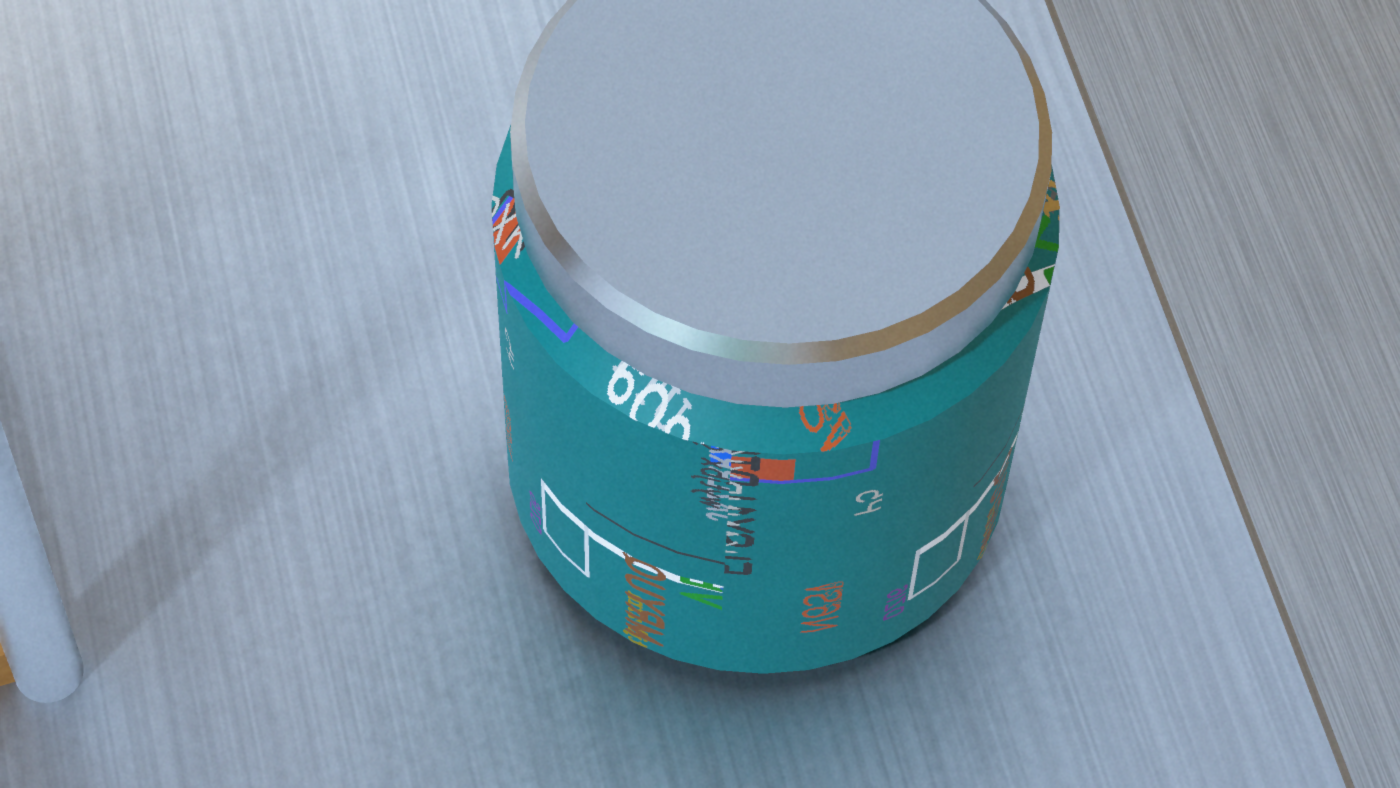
true distance the point at column 795, row 306 to the point at column 1256, row 331 (m): 1.19
the jar at column 769, row 313 range from camera (m): 0.41
estimated depth of the point at column 1096, row 51 (m): 1.66
depth to the point at column 1256, row 331 (m): 1.57
3D distance between the jar at column 769, row 313 and the point at column 1308, row 294 (m): 1.21
estimated depth of the point at column 1089, row 477 (m): 0.51
